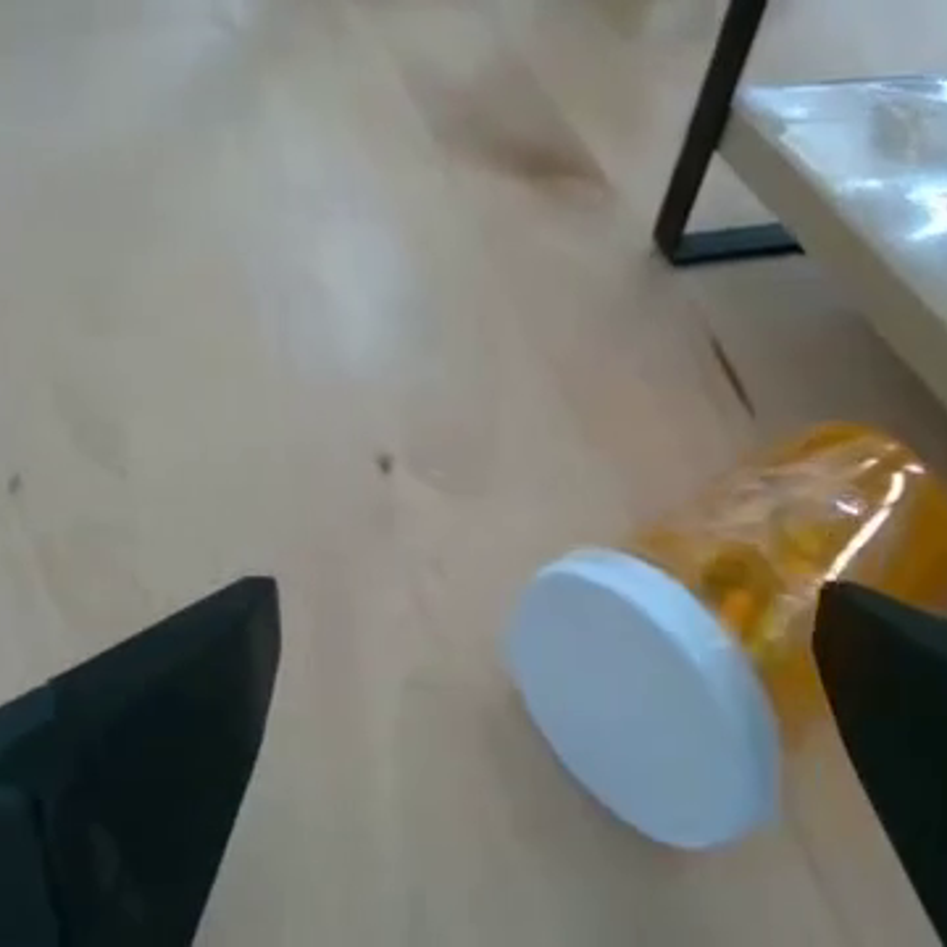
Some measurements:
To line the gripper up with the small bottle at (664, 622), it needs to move 14 mm to the right.
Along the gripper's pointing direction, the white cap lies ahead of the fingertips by 6 mm.
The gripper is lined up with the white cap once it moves 10 mm to the right and 10 mm down.
